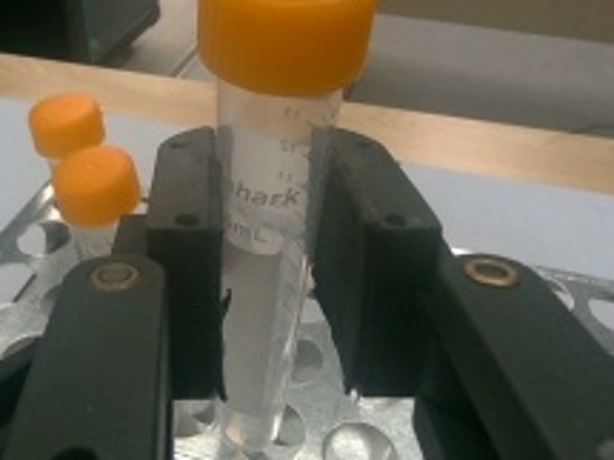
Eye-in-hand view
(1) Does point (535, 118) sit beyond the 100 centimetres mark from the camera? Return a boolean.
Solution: True
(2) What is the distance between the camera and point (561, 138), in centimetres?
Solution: 45.9
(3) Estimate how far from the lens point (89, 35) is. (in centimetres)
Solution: 161.9
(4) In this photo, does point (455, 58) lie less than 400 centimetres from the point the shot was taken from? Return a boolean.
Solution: True
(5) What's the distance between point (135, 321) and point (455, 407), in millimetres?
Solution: 38
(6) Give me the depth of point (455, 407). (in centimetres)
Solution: 7.6
